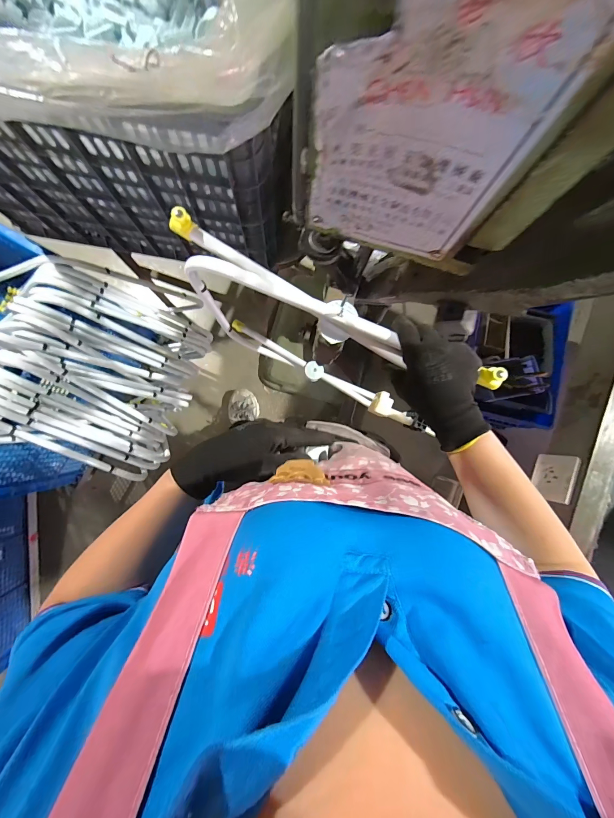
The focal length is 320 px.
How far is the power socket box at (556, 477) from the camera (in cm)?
60.6
